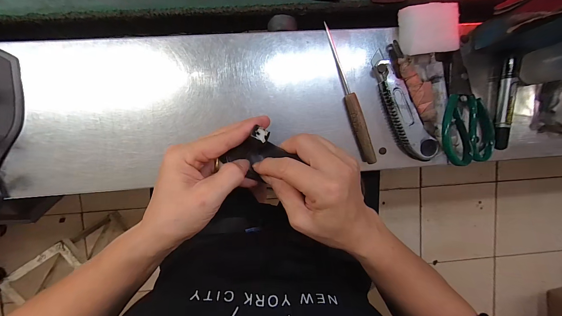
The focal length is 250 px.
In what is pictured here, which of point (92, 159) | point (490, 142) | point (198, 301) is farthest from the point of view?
point (490, 142)

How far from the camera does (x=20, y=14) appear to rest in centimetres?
31.5

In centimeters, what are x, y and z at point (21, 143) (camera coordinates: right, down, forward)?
(-34.2, -1.9, 32.3)

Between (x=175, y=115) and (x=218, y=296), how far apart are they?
0.753 feet

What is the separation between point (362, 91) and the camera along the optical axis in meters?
0.349

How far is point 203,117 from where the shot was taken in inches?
13.07

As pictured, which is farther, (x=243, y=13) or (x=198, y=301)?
(x=243, y=13)

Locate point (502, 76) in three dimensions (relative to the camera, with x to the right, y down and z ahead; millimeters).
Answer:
(326, -120, 361)

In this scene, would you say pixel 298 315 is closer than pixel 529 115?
Yes

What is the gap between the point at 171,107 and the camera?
0.327 m

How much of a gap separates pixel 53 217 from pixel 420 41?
4.978ft

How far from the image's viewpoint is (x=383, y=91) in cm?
34.2

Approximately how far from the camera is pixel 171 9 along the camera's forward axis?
333 millimetres

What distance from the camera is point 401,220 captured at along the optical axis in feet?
4.084

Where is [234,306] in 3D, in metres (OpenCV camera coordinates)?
(-0.039, 0.123, 0.203)

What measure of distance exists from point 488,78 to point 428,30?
0.145m

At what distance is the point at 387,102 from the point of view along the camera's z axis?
342 millimetres

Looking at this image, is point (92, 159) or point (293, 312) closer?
point (293, 312)

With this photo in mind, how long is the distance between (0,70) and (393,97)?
502mm

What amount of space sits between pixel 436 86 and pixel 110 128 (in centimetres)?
44.1

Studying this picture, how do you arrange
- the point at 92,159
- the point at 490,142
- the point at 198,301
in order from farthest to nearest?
the point at 490,142 → the point at 92,159 → the point at 198,301

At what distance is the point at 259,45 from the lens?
1.080 ft

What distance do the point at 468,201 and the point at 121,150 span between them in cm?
157.6
